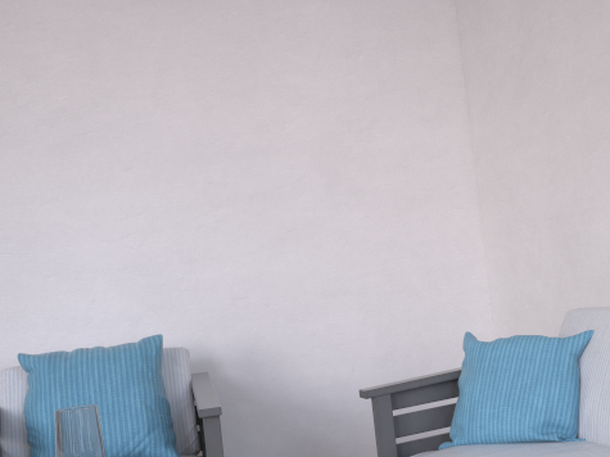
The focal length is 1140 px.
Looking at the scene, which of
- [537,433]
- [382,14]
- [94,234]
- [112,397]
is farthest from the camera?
[382,14]

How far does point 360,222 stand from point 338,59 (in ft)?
2.17

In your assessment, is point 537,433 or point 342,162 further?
point 342,162

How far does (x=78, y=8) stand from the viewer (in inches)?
172

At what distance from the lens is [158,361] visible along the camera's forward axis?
155 inches

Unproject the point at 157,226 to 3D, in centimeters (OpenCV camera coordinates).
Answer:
(-56, -1, 437)

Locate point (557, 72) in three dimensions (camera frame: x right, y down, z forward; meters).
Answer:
(0.86, -0.53, 3.81)

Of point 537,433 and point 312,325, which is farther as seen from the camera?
point 312,325

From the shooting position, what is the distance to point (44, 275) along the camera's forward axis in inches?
168

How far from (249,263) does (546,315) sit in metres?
1.16

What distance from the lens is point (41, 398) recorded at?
3832 millimetres

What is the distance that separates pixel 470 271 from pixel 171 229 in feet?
4.00

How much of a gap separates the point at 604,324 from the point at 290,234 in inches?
62.1

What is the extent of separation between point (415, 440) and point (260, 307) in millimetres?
1143

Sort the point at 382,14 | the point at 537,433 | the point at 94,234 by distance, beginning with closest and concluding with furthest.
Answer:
the point at 537,433
the point at 94,234
the point at 382,14

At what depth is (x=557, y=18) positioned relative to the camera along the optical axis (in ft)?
12.4

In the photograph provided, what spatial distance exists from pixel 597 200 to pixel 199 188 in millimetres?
1566

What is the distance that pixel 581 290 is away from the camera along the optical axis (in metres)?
3.81

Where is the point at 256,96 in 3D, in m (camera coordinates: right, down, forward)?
(-0.19, -0.52, 4.49)

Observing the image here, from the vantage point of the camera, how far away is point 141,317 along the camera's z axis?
4340 millimetres

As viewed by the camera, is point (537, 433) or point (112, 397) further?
point (112, 397)

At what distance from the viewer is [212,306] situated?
4.40m

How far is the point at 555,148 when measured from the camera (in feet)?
12.8
